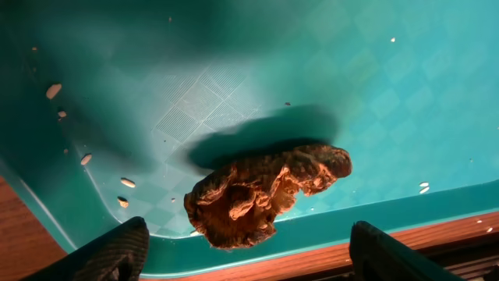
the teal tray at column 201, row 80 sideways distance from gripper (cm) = 1.6 to the left
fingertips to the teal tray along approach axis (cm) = 1.7
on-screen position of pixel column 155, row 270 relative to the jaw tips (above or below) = below
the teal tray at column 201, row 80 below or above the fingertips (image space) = above
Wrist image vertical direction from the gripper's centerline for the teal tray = up
